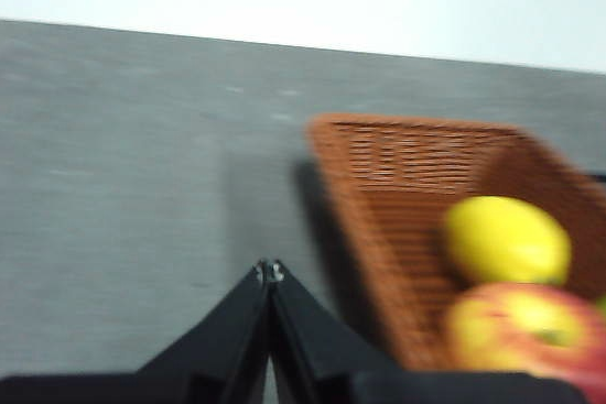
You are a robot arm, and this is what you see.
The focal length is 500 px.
**Distance of the lemon @ (506, 239) from the gripper fingertips?
1: 8.1 inches 2: 40.5 inches 3: 13.9 inches 4: 23.7 inches**
1

**Is the fingertip distance to the red apple @ (525, 335) shorter than 3.5 inches?
1: No 2: Yes**
1

**left or right for the basket @ (393, 197)
1: left 2: right**
2

**What's the camera's distance to the basket @ (393, 197)?
1: 22.9 inches 2: 7.6 inches 3: 15.8 inches 4: 11.0 inches**
3

